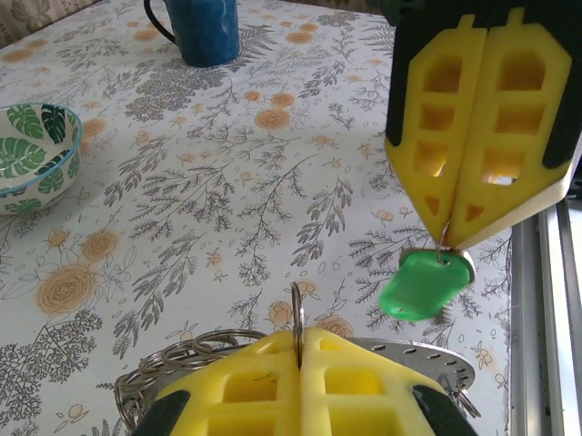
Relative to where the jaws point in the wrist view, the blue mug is 98 mm up.
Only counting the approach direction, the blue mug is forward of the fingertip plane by 423 mm.
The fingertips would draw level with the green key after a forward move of 41 mm.
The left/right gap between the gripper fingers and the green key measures 50 mm right.
